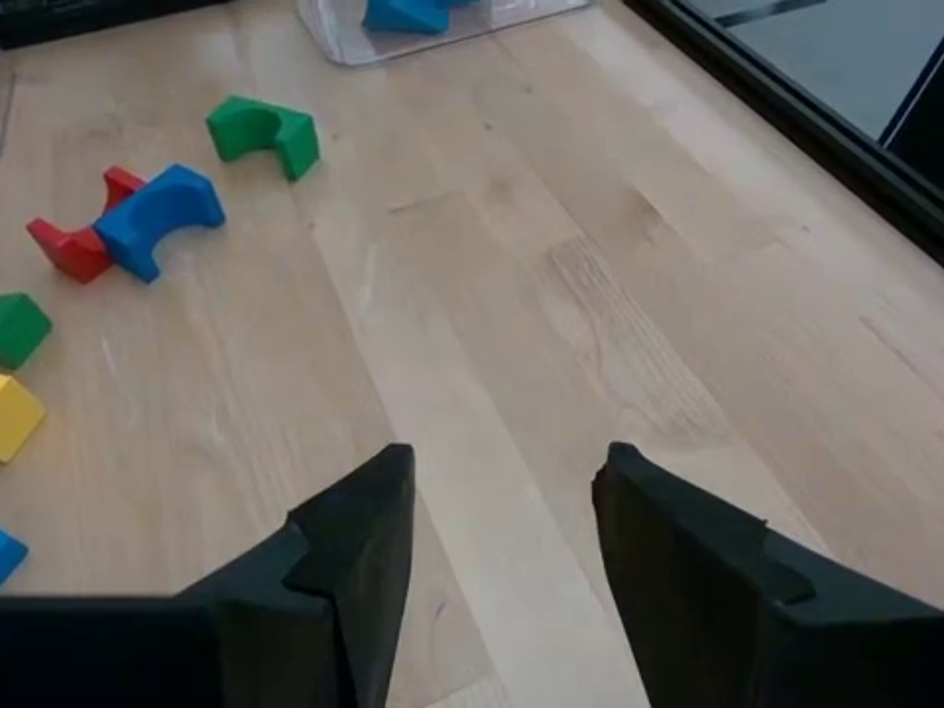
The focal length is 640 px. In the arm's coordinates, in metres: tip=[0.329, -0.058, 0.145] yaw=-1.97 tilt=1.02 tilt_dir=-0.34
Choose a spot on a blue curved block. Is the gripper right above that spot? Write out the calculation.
Blue curved block: pixel (176, 205)
Where the gripper would land: (520, 666)
Offset right in the picture ≈ -0.180 m
Offset up in the picture ≈ 0.234 m
Picture right, in the arm's axes = (cos(yaw), sin(yaw)) = (cos(-1.97), sin(-1.97)) = (-0.389, -0.921)
Picture up, in the arm's axes = (-sin(yaw), cos(yaw)) = (0.921, -0.389)
Move = offset right × picture right + offset up × picture up = -0.180 × (-0.389, -0.921) + 0.234 × (0.921, -0.389) = (0.286, 0.075) m
New position = tip + move = (0.329, -0.058) + (0.286, 0.075) = (0.615, 0.017) m
Length of the move = √(0.286² + 0.075²) = 0.296 m
Lined up (within 0.02 m)? 0.296 ≥ 0.02, so no
